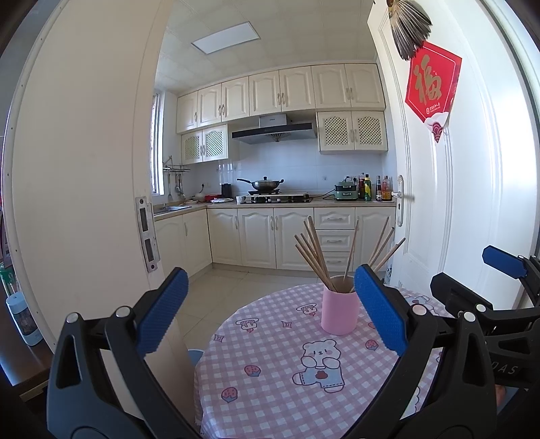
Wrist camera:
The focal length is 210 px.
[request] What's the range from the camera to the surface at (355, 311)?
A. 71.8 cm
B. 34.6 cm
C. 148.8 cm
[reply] B
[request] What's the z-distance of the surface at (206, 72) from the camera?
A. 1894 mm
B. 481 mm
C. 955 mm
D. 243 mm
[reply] A
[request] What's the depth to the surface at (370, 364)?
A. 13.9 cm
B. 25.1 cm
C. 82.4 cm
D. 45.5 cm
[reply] B
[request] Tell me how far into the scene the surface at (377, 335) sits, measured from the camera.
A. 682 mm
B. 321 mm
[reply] B
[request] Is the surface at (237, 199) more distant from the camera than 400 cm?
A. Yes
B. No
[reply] B
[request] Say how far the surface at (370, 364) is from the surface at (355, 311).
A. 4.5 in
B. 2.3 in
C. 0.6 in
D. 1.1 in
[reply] A
